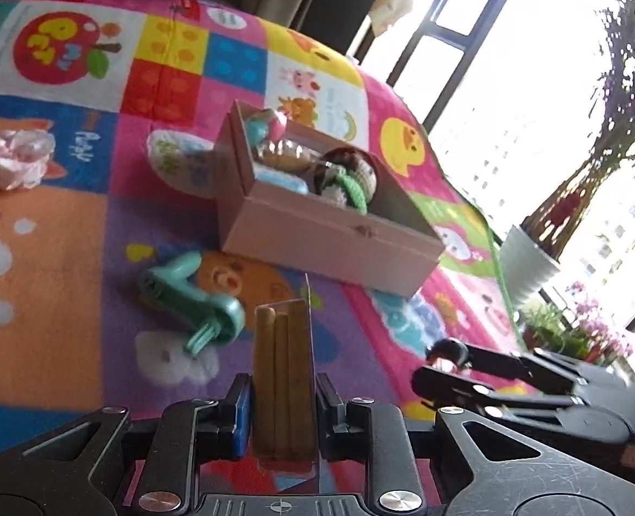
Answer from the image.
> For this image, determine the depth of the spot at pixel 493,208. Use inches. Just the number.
95.9
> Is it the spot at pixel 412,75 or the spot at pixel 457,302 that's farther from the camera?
spot at pixel 412,75
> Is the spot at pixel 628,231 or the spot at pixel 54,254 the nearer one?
spot at pixel 54,254
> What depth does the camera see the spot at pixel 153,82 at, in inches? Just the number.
18.3
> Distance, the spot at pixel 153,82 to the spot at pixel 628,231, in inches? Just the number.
83.2
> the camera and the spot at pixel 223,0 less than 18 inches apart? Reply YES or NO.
NO
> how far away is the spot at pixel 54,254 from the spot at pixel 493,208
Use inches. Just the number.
101.9
